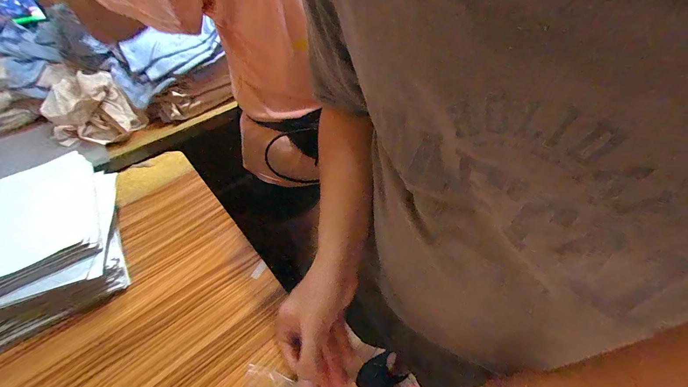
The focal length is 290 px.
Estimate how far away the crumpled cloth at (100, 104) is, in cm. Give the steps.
Edge pixels: (40, 112), (144, 112)
Actual span ≈ 23.0 cm
Span in pixels = 144 − 40 = 104 px
Depth = focal length × actual span / span in pixels = 290 × 23.0 / 104 = 64.1 cm
